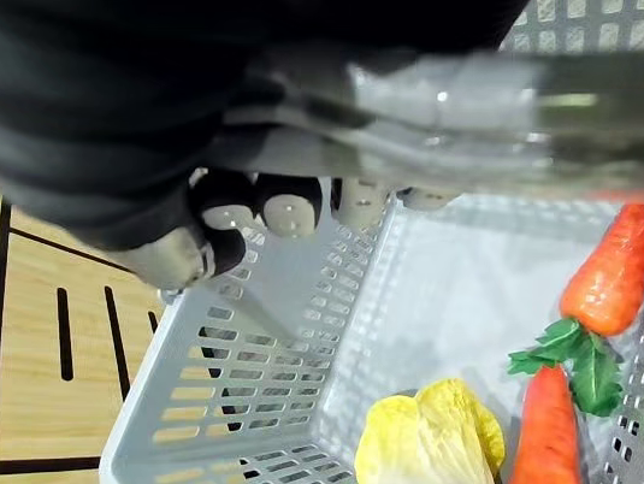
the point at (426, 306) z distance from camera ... 32.5 cm
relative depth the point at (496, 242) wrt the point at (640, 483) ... 18.4 cm
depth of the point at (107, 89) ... 4.9 cm
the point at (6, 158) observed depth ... 5.6 cm
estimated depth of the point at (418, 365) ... 31.1 cm
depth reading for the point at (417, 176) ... 7.2 cm
